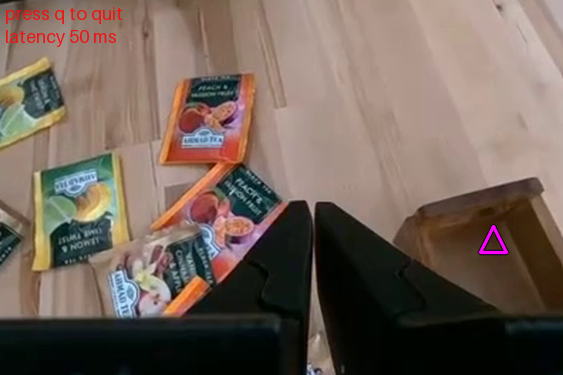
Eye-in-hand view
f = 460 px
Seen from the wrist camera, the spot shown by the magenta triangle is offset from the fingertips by 12.9 cm right.
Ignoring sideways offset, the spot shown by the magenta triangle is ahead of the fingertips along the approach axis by 15.4 cm.
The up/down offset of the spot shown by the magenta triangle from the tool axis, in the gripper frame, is 10.6 cm down.
